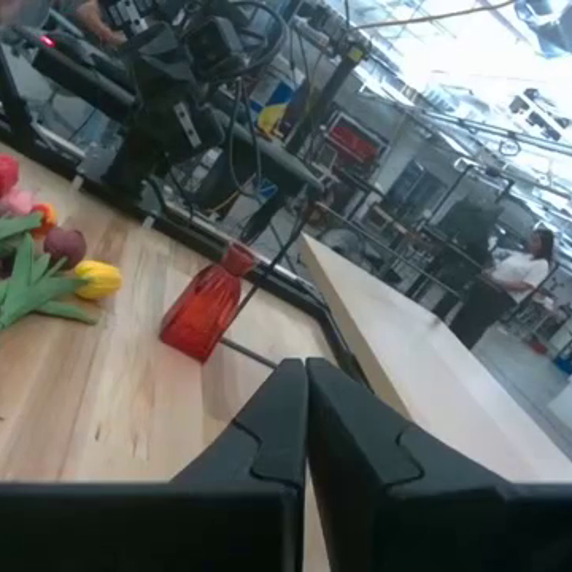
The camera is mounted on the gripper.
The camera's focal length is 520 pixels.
Q1. If arms enter from the left and right edges of the photo and the nearer arm always does the grasp, should the right arm take the vase?
A1. No.

Q2. Which half of a non-mirrored copy of this photo contains the vase, left or right?
A2. Left.

